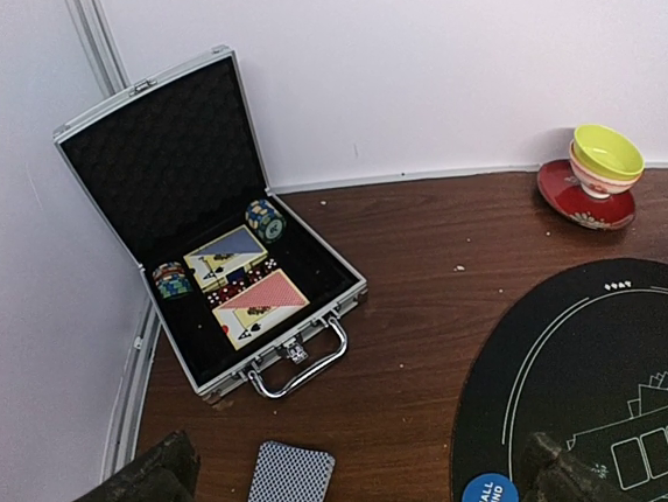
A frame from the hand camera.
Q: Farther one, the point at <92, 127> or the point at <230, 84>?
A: the point at <230, 84>
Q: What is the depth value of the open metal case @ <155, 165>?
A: 15.8 inches
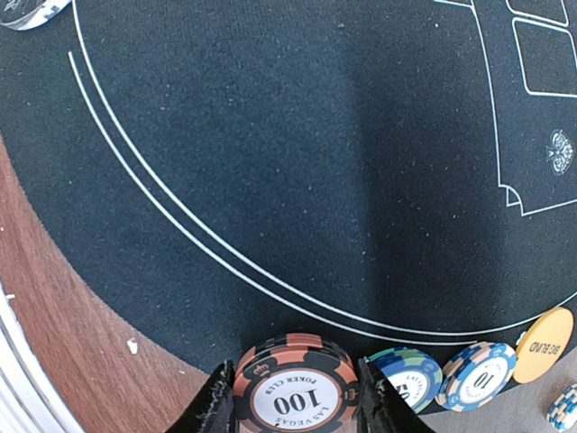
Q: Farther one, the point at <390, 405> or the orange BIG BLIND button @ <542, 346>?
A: the orange BIG BLIND button @ <542, 346>
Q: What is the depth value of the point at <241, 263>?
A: 3.8 inches
